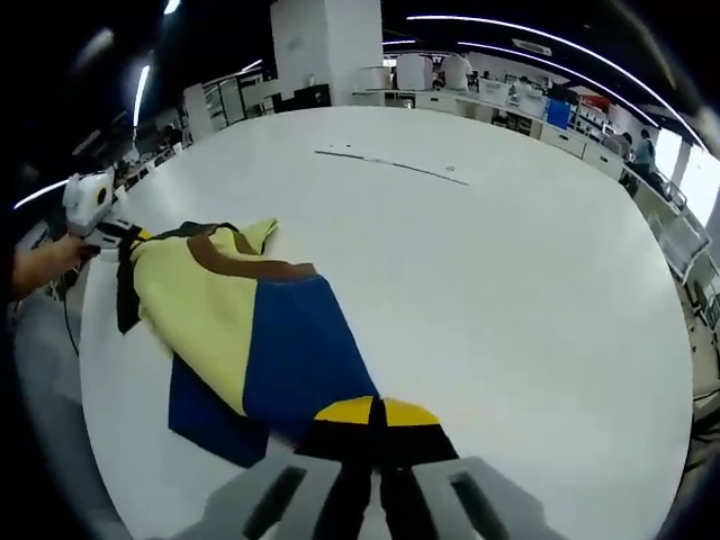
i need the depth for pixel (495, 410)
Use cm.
11.0 cm
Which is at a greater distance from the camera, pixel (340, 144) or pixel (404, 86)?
Pixel (404, 86)
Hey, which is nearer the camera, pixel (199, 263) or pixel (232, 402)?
Pixel (232, 402)
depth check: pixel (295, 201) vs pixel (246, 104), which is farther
Pixel (246, 104)
